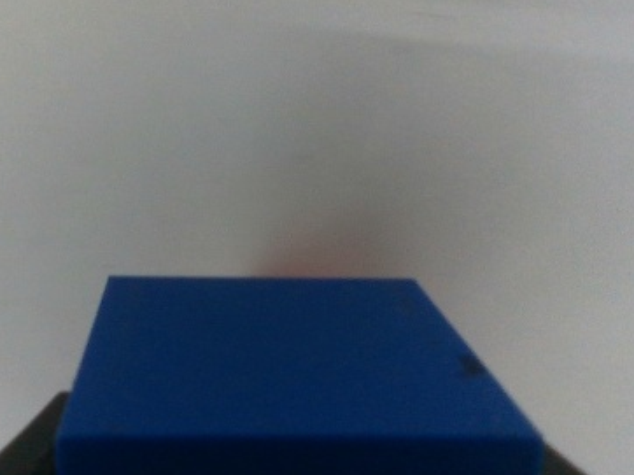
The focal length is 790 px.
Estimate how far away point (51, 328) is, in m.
0.30
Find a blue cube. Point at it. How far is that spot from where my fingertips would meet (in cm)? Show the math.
Where the fingertips would meet: at (268, 461), depth ≈ 11.9 cm
Blue cube: at (296, 433), depth ≈ 10.8 cm
Ahead = object depth - fingertip depth = 10.8 - 11.9 = -1.1 cm
Right of the fingertips ≈ 0.3 cm
Down from the fingertips ≈ -0.7 cm
Total distance = √(ahead² + right² + down²) = √((-1.1)² + 0.3² + (-0.7)²) = 1.3 cm
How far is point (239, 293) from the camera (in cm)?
16.9
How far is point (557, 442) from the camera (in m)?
0.29
